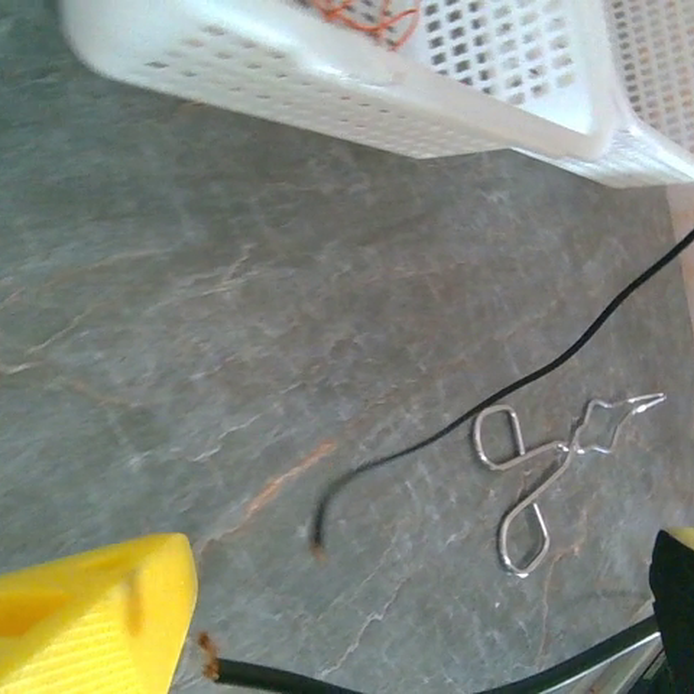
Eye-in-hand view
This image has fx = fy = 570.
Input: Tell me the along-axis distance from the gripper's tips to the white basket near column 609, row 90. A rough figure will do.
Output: 26 cm from the fingertips.
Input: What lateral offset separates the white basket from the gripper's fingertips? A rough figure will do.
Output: Something like 10 cm to the right.
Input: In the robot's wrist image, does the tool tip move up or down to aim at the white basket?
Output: The gripper should go up.
